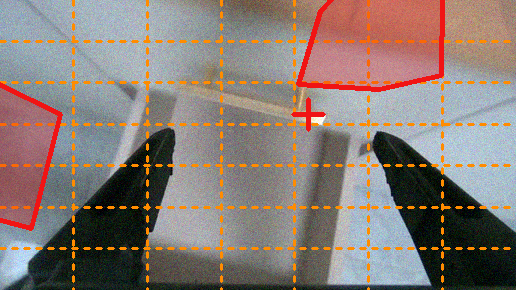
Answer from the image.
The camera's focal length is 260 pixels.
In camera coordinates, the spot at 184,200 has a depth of 0.52 meters.
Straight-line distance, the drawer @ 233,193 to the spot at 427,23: 0.43 meters.
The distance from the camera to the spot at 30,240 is 0.83 meters.
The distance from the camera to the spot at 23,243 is 0.83 meters.
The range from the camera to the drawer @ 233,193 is 0.53 meters.
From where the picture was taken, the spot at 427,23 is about 0.17 meters away.
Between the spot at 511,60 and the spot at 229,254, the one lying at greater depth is the spot at 229,254.
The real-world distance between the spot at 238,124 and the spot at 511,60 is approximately 0.45 meters.
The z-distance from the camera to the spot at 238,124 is 0.57 meters.
